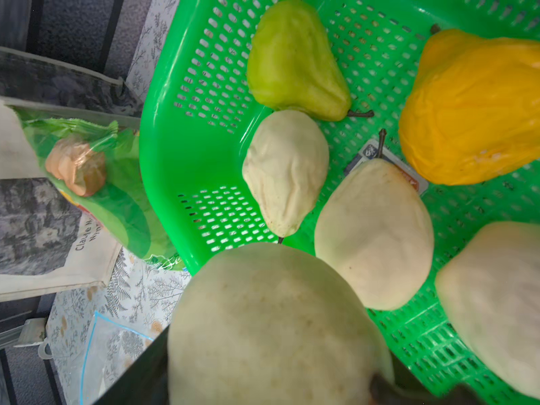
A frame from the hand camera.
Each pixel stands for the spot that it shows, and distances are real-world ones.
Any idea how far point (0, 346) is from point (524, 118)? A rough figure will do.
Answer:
47 inches
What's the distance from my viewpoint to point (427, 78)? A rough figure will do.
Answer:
5 inches
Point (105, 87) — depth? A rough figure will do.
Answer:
14 inches
